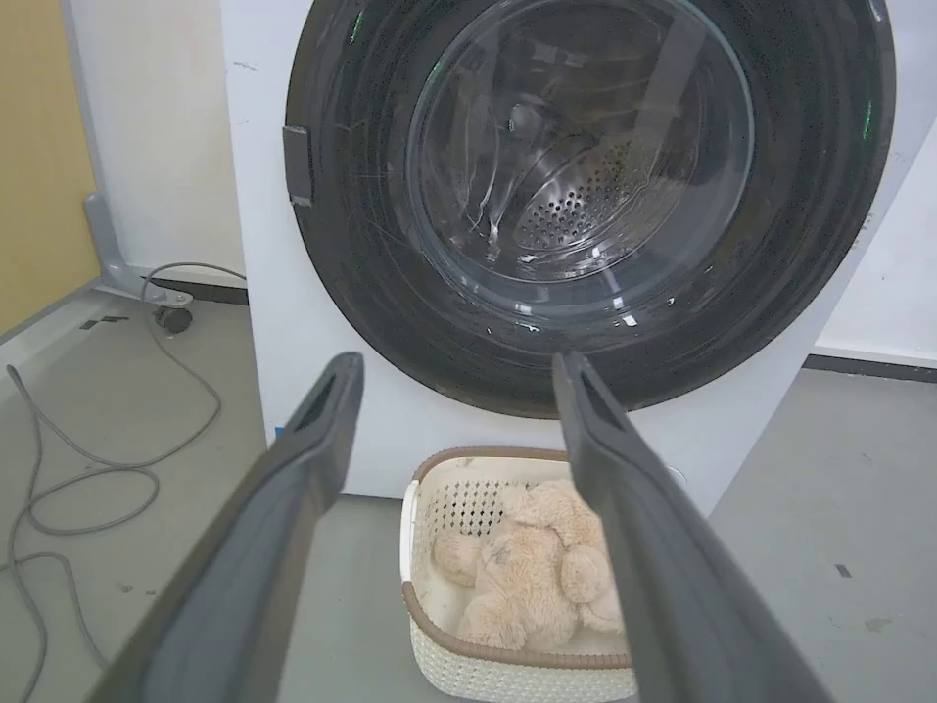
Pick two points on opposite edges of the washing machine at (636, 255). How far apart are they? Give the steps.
True size: about 61.3 cm
Edges: (245, 255), (863, 255)
Size in pixels = 863 - 245 = 618 px
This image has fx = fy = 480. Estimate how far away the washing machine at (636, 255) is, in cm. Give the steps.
Distance from the camera = focal length * true size / size in pixels = 480 * 61.3 / 618 = 47.6 cm
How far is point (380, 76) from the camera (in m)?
0.382
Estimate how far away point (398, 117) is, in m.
0.414
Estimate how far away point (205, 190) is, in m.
0.984
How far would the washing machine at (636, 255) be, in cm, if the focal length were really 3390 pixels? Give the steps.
Distance from the camera = focal length * true size / size in pixels = 3390 * 61.3 / 618 = 336.3 cm
